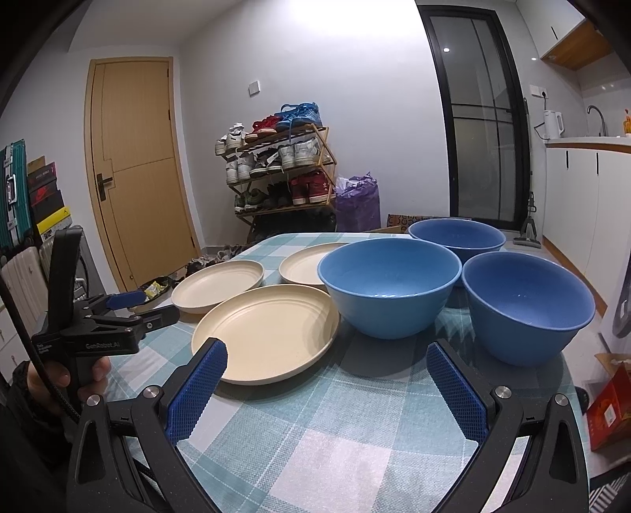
[INFO] the spot at [144, 410] distance to camera: 51 millimetres
[INFO] more remote of the spot at [167, 186] and the spot at [294, 143]: The spot at [167, 186]
[INFO] viewer distance to the spot at [342, 350]: 267 millimetres
[INFO] deeper object, the spot at [223, 392] vs the spot at [488, 274]: The spot at [488, 274]
[INFO] Distance (the spot at [294, 143], the spot at [488, 274]): 1191 millimetres
[INFO] Euclidean distance the spot at [144, 410] to the spot at [342, 350]: 233 millimetres
[INFO] the spot at [473, 90] z-depth: 1220 millimetres
[INFO] distance between the spot at [167, 186] and the spot at [473, 90]: 2669 millimetres
